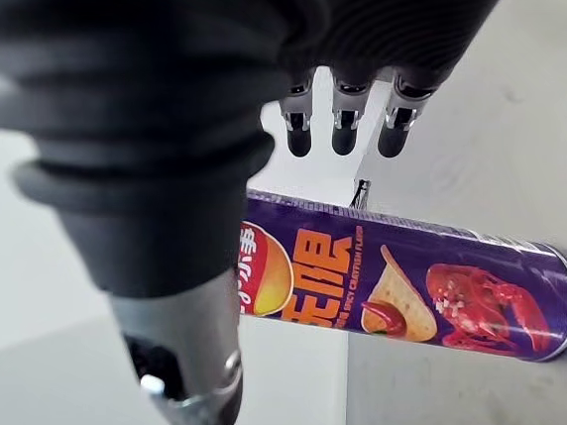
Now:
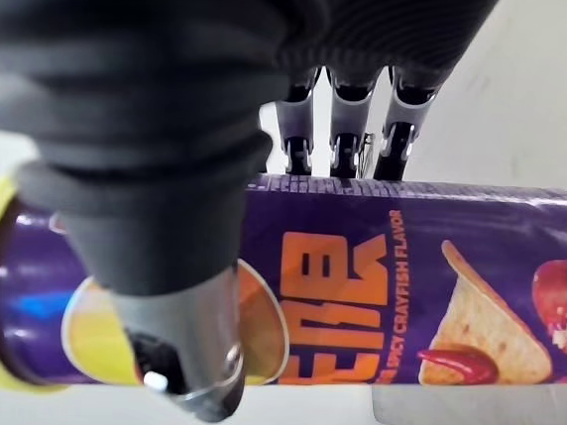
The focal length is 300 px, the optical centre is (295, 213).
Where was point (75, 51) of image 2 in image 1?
on the gripper
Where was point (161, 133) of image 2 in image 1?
on the gripper
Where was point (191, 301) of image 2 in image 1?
on the gripper
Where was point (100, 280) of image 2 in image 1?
on the gripper
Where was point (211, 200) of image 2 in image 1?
on the gripper
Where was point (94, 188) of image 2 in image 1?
on the gripper
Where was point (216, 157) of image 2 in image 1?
on the gripper
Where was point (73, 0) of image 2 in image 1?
on the gripper
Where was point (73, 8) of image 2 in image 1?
on the gripper
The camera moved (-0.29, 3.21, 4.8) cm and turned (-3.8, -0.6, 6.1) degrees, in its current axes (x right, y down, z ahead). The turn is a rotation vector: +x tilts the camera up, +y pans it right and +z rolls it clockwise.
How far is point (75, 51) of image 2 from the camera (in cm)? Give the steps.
Match in image 1: it moves with the camera, so can't triangulate
Estimated depth ≈ 3.8 cm
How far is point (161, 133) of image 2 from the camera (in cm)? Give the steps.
Match in image 1: it moves with the camera, so can't triangulate
Estimated depth ≈ 4.3 cm
